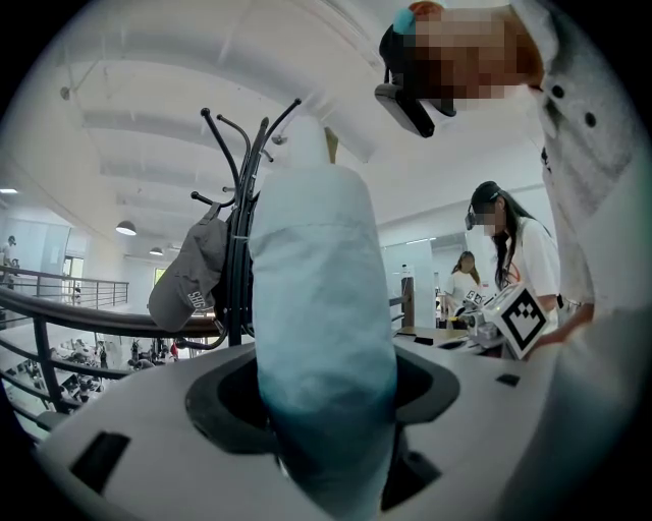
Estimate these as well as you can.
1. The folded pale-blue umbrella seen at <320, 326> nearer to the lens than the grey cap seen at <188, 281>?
Yes
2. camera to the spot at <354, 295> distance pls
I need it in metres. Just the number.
0.065
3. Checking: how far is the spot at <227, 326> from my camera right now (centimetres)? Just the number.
29.2
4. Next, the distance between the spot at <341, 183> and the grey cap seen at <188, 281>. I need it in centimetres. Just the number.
31.5
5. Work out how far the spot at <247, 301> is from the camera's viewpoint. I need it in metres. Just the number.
0.343
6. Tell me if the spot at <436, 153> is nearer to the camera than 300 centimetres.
Yes
